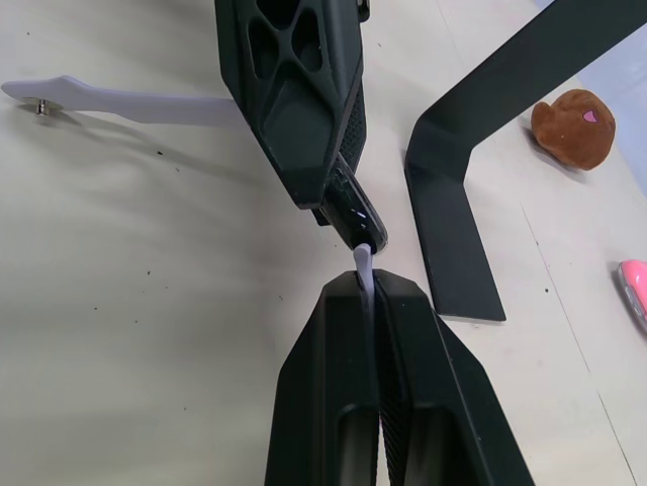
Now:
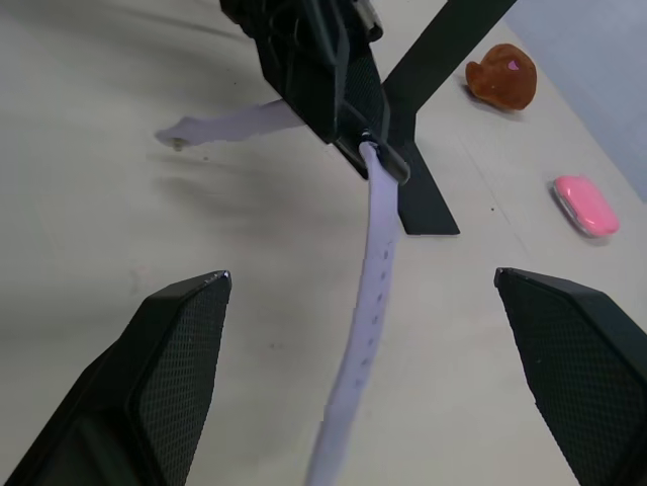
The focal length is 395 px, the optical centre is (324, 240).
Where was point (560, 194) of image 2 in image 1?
[626, 282]
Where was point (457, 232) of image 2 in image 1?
[502, 318]
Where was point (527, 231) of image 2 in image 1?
[584, 326]
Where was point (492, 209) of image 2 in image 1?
[546, 290]
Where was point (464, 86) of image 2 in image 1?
[527, 130]
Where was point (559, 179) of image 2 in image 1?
[627, 263]
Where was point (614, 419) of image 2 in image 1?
on the gripper
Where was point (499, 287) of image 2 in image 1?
on the gripper
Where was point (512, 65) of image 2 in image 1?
[589, 115]
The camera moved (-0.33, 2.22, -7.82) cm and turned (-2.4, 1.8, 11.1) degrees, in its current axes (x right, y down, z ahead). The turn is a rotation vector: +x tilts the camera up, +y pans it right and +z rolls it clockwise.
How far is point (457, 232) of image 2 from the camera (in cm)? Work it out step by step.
In image 1: (502, 318)
Lens distortion: small
With the camera's turn undone = (502, 318) rotated by (2.4, -1.8, -11.1) degrees = (496, 266)
Shift in x = 496 - 457 = 39 px
Pixels from centre = 496 - 324 = 172 px
Depth = (focal length * move right - pixels from centre * move ahead) / shift = (395 * (-0.33) - 172 * (-7.82)) / 39 = (-130.35 - (-1345.04)) / 39 = 1214.69 / 39 = 31.1 cm
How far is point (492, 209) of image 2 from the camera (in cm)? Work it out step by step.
In image 1: (546, 290)
Lens distortion: small
With the camera's turn undone = (546, 290) rotated by (2.4, -1.8, -11.1) degrees = (533, 231)
Shift in x = 533 - 492 = 41 px
Pixels from centre = 533 - 324 = 209 px
Depth = (focal length * move right - pixels from centre * move ahead) / shift = (395 * (-0.33) - 209 * (-7.82)) / 41 = (-130.35 - (-1634.38)) / 41 = 1504.03 / 41 = 36.7 cm
